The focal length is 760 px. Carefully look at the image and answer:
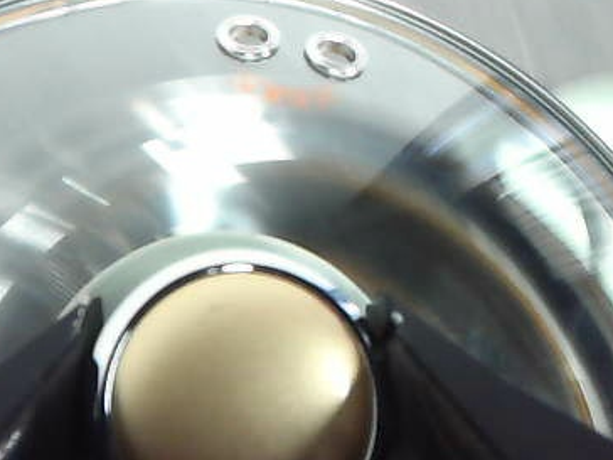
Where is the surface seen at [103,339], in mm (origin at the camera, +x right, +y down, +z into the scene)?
(-30, 16, 112)

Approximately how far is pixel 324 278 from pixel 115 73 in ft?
0.298

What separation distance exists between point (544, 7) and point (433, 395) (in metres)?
0.460

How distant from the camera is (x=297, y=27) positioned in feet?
0.628

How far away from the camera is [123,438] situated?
0.342ft

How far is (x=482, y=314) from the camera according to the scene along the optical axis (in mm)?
181

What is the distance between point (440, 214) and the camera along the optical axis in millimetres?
184

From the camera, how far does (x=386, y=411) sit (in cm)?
11.9

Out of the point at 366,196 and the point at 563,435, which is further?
the point at 366,196

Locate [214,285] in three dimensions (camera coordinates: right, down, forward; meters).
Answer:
(-0.013, 0.008, 0.113)

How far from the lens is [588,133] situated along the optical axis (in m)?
0.193

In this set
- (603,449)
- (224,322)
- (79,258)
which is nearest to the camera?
(603,449)

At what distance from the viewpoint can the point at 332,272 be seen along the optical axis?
12.0 cm

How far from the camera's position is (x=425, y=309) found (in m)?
0.182

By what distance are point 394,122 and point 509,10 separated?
13.93 inches

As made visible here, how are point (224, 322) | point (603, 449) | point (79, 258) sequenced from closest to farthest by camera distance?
point (603, 449)
point (224, 322)
point (79, 258)

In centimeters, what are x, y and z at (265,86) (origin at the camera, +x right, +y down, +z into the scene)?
(-1.0, -3.5, 18.5)

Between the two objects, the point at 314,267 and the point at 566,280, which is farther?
the point at 566,280

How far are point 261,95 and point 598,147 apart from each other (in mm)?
82

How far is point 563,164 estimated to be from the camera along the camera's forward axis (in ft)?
0.619
